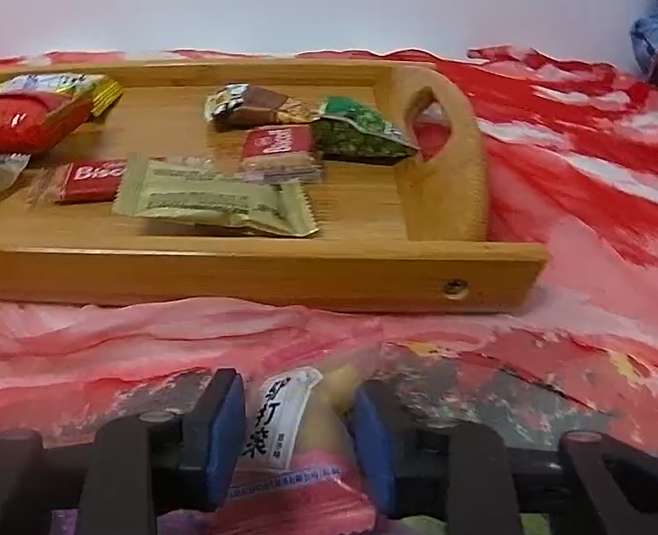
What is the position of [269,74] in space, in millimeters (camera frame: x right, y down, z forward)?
(-40, -131, 428)

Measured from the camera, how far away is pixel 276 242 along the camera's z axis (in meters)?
0.22

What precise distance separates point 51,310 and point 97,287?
0.065ft

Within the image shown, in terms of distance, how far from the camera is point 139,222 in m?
0.26

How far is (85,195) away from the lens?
27.3 centimetres

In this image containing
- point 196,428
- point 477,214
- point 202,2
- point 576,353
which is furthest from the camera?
point 202,2

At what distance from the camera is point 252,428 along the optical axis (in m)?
0.13

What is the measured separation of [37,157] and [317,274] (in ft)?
0.63

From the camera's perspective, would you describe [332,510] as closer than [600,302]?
Yes

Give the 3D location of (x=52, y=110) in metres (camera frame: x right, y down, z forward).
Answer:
(-0.134, -0.075, 0.290)

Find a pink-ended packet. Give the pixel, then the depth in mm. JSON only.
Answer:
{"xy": [288, 480], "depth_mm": 125}

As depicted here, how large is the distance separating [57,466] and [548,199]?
10.63 inches

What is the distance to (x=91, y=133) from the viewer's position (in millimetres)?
352

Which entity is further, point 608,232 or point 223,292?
point 608,232

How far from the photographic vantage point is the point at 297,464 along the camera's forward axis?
0.13 m

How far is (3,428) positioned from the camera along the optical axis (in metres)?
0.18

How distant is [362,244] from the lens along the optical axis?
0.712 ft

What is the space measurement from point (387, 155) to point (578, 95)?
0.951 ft
